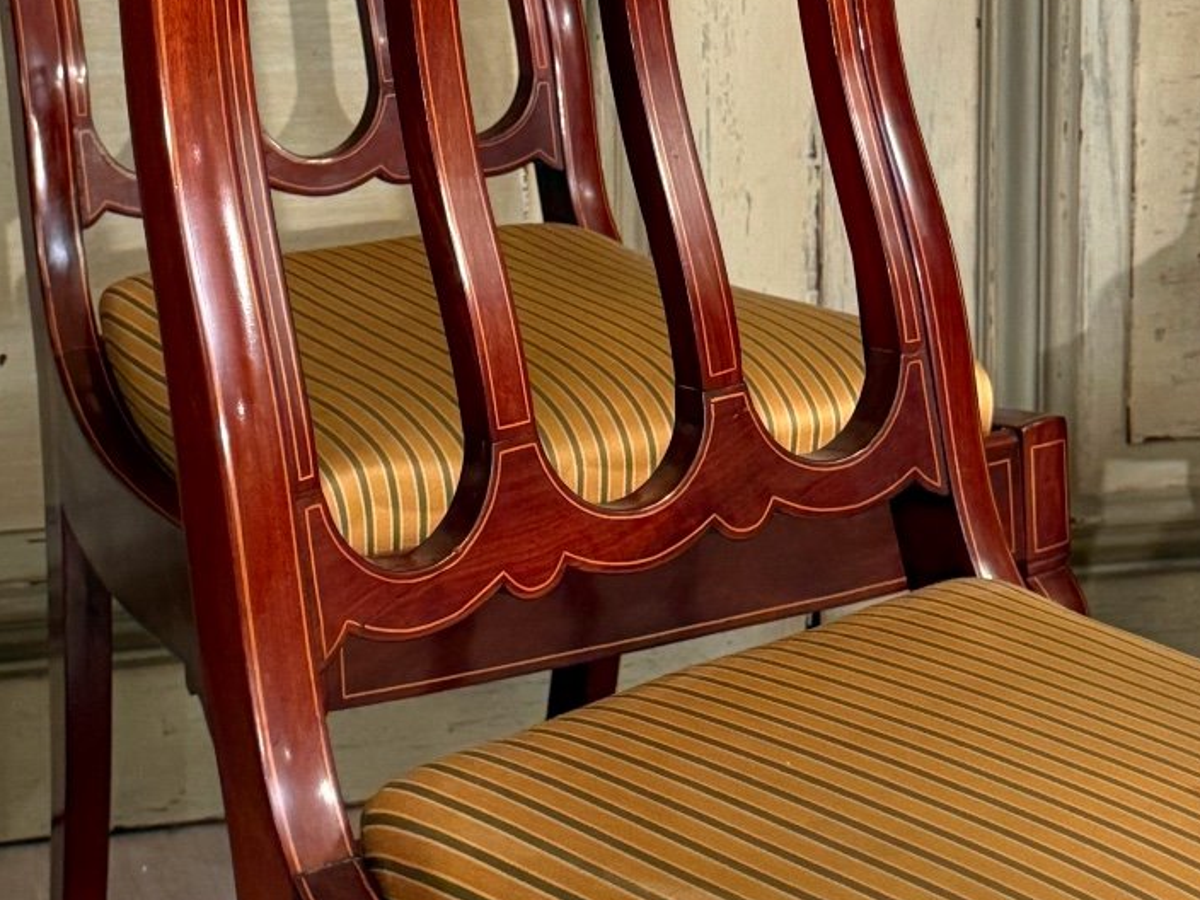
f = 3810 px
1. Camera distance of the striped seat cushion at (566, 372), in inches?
The camera is 75.5 in from the striped seat cushion at (566, 372).
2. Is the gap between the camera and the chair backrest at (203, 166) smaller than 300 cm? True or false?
True
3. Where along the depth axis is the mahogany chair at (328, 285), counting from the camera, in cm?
Around 212.1 cm.
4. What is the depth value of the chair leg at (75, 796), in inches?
Around 85.4 in.
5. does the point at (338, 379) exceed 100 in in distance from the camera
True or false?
False
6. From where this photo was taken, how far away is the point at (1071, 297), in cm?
The point at (1071, 297) sits about 257.8 cm away.
